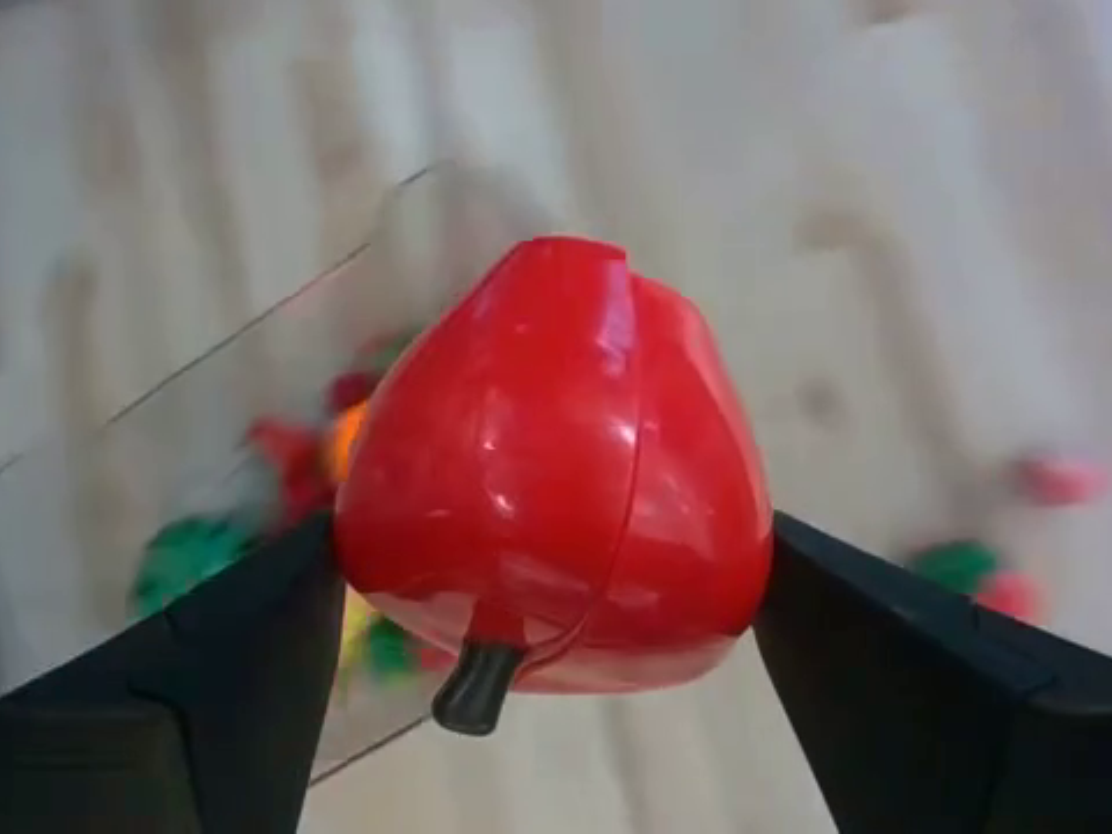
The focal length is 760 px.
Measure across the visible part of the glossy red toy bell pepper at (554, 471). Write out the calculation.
Actual span ≈ 5.3 cm
Edge pixels: (404, 356), (752, 622)
Span in pixels = √((752 − 404)² + (622 − 356)²) = 438 px
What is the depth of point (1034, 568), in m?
0.31
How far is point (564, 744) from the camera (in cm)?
33.9
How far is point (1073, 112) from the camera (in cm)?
32.8
